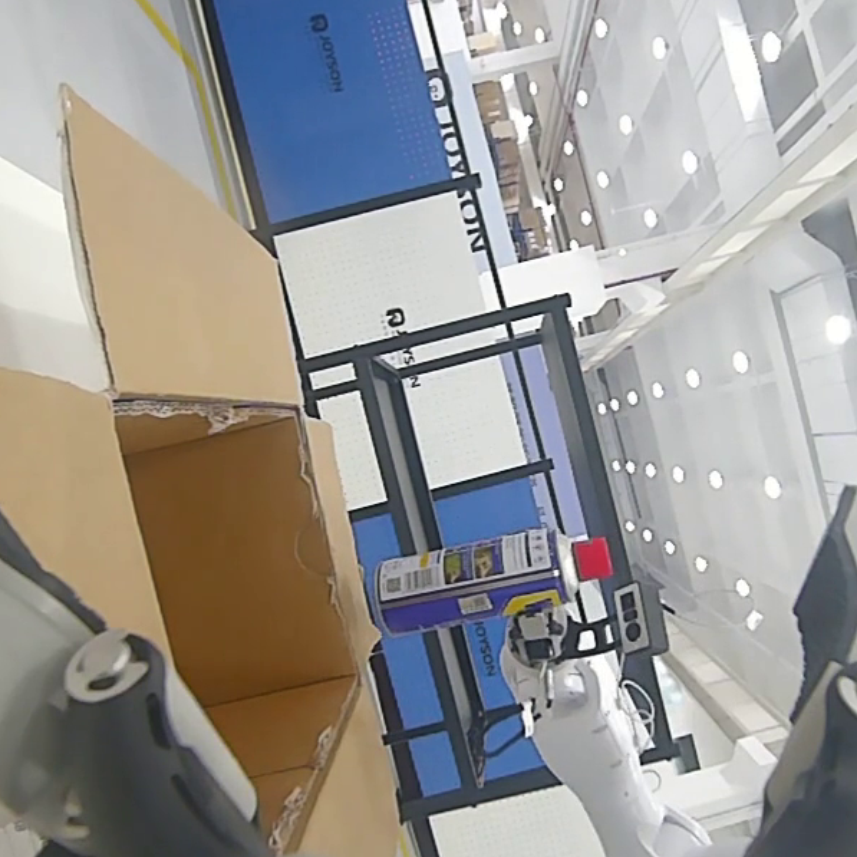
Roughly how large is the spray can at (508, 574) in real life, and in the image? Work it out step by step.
Physical span ≈ 20.2 cm
Opposite edges: (371, 604), (608, 554)
Apparent span = √((608 - 371)² + (604 - 554)²) = 242 px
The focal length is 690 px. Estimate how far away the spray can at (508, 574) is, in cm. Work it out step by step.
Depth = focal length × physical span / apparent span = 690 × 20.2 / 242 = 57.6 cm
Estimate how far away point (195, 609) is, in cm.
55.9
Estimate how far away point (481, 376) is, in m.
3.415
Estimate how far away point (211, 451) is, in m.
0.541
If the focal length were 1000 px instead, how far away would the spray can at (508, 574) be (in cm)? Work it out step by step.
Depth = focal length × physical span / apparent span = 1000 × 20.2 / 242 = 83.5 cm
